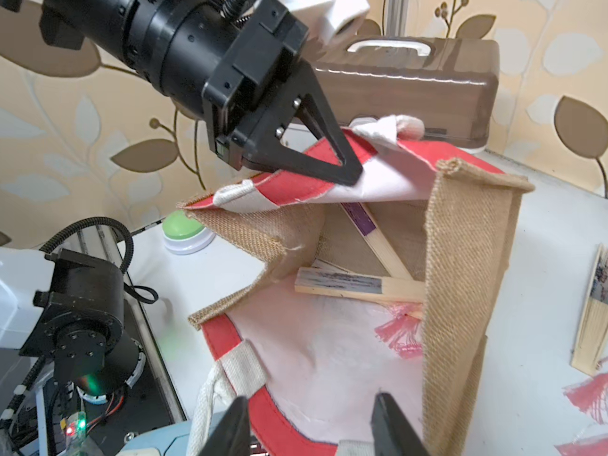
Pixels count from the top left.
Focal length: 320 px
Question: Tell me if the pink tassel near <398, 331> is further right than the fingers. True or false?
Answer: true

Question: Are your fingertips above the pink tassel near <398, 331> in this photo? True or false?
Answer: false

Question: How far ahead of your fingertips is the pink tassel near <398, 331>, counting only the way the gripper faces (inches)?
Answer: 9.4

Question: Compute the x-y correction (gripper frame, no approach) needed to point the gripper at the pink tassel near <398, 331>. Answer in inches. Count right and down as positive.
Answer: (4.4, 7.2)

